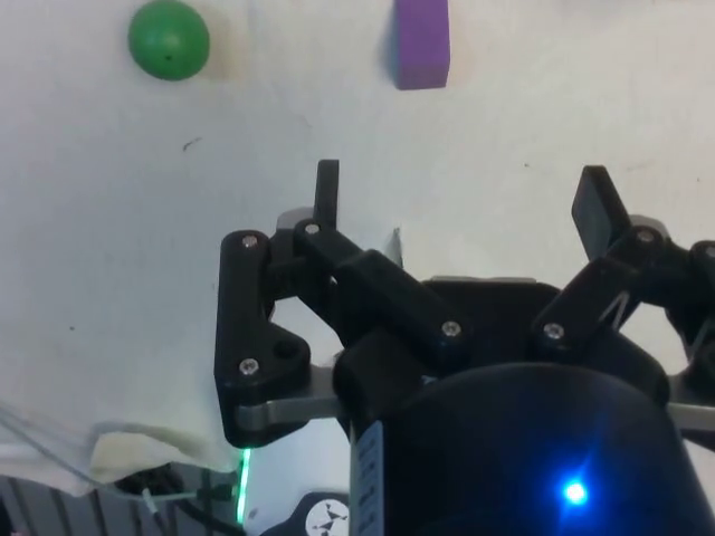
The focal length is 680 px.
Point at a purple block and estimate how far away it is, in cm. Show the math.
Location: (422, 19)
Edges: (398, 44), (450, 44)
Size in pixels = 450 - 398 = 52 px
Real size ~ 2.8 cm
Depth = focal length * real size / size in pixels = 680 * 2.8 / 52 = 36.6 cm
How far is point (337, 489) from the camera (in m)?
0.573
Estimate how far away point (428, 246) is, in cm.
49.8
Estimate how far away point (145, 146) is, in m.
0.450
